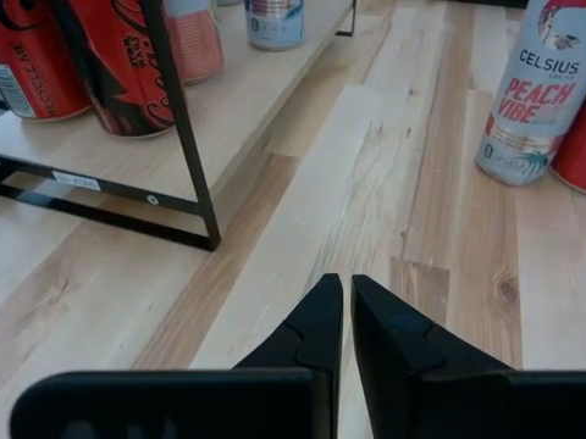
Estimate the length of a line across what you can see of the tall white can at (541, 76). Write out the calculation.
Physical size ~ 5.5 cm
Edge pixels: (509, 59), (583, 99)
Size in pixels = sqrt((583 - 509)**2 + (99 - 59)**2) = 84 px
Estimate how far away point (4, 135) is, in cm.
28.0
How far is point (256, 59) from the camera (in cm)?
37.6
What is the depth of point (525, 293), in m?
0.248
